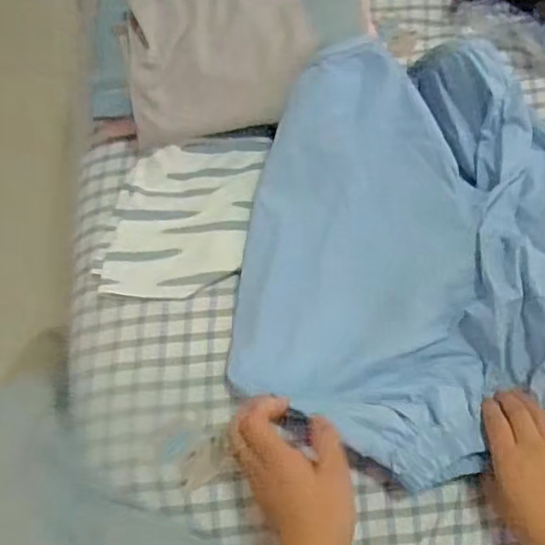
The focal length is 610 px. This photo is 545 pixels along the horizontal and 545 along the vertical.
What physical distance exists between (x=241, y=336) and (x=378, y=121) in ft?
0.721

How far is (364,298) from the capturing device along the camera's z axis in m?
0.489

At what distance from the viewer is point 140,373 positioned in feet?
1.589

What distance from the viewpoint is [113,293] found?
512mm

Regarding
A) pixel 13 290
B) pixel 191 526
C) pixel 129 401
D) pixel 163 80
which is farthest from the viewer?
pixel 13 290

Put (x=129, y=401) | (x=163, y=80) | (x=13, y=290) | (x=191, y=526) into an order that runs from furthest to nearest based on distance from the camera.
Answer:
1. (x=13, y=290)
2. (x=163, y=80)
3. (x=129, y=401)
4. (x=191, y=526)

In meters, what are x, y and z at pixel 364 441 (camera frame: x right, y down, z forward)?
(0.065, 0.120, 0.429)

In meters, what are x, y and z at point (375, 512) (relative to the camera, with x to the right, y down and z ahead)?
(0.076, 0.178, 0.445)

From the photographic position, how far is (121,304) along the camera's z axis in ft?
1.685

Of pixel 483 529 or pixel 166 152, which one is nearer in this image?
pixel 483 529

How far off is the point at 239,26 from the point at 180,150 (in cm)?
11.9

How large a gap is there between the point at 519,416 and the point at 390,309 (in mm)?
125

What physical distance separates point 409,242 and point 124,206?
0.247 meters

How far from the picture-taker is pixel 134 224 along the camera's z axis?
537mm

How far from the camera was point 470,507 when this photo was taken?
1.465 ft

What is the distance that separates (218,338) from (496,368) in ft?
0.741

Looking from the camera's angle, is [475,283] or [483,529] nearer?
[483,529]

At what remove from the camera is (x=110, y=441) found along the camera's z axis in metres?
0.470

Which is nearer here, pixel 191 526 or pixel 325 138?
pixel 191 526

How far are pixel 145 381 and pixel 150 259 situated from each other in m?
0.106

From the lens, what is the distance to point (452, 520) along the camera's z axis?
0.443 m

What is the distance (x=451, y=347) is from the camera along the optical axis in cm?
48.2

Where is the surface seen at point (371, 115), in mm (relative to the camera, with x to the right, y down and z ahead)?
(85, -134, 530)
